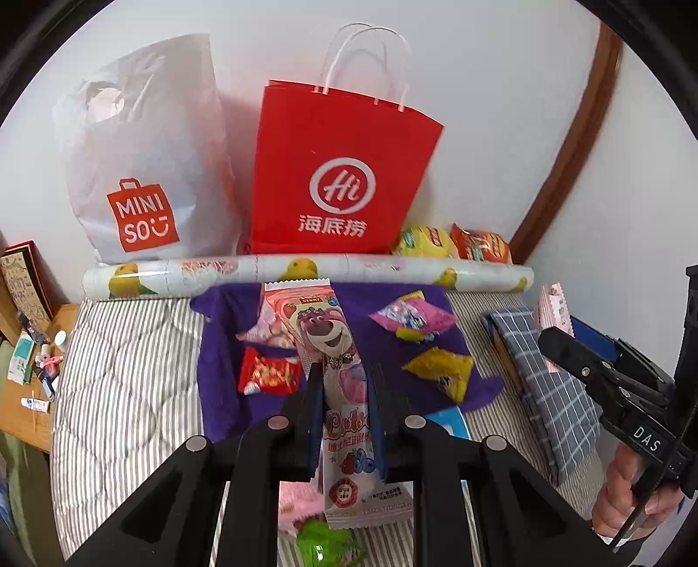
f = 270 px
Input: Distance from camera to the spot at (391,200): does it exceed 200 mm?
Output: yes
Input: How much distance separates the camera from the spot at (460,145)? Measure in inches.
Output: Depth: 16.6 in.
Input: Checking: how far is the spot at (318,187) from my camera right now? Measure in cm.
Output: Roughly 31.7 cm.
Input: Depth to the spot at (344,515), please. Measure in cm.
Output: I'd say 9.0 cm.
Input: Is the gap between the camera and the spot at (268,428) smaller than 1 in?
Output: no
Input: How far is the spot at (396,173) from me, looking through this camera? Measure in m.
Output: 0.320 m.
